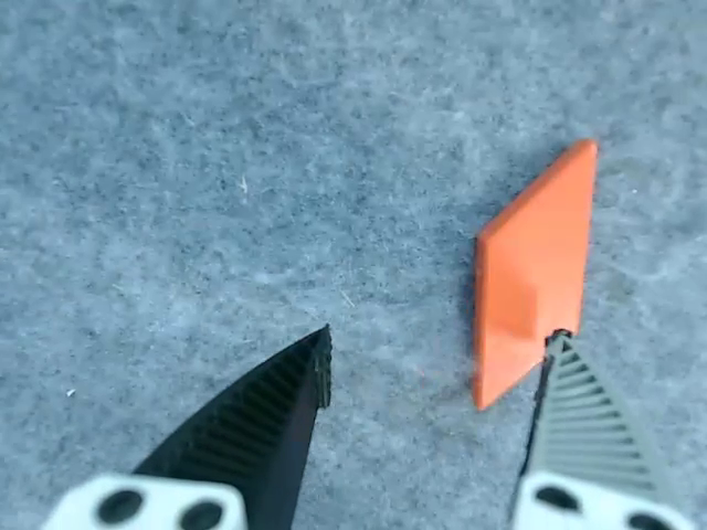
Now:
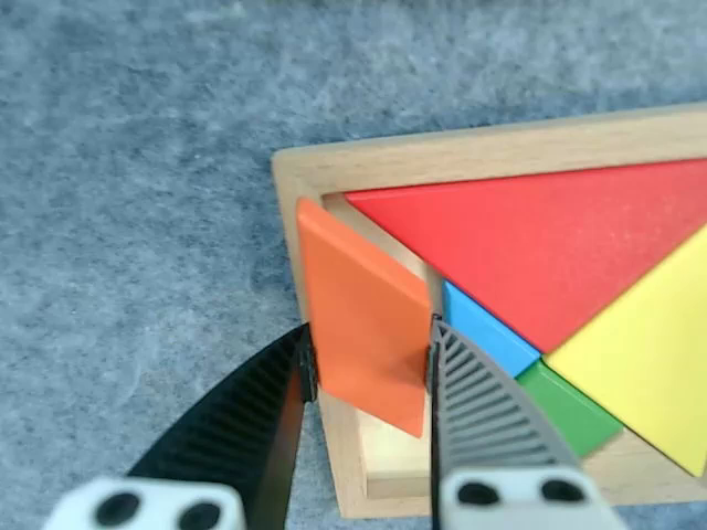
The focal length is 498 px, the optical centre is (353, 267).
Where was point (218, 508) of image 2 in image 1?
on the gripper
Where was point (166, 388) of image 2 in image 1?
[638, 299]
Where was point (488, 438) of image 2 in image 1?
moved
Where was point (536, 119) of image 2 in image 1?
out of view
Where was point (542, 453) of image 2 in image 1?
on the gripper
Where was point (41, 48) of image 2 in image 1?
out of view
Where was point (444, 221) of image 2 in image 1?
out of view
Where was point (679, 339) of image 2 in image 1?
out of view
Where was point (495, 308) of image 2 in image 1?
out of view
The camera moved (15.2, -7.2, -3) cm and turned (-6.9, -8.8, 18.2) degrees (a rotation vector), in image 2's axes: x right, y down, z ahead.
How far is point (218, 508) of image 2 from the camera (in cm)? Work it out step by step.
In image 1: it moves with the camera, so can't triangulate
Depth ≈ 7.4 cm
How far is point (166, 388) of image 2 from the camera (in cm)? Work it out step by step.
In image 1: (638, 299)
Lens distortion: small
Corrected for the turn = (638, 299) rotated by (6.9, 8.8, -18.2) degrees = (738, 125)
Parallax in x = 738 - 166 = 572 px
Pixels from centre = 738 - 353 = 385 px
Depth = (focal length * move right - pixels from centre * move ahead) / parallax = (498 * 15.2 - 385 * (-3)) / 572 = (7569.6 - (-1155)) / 572 = 8724.6 / 572 = 15.3 cm
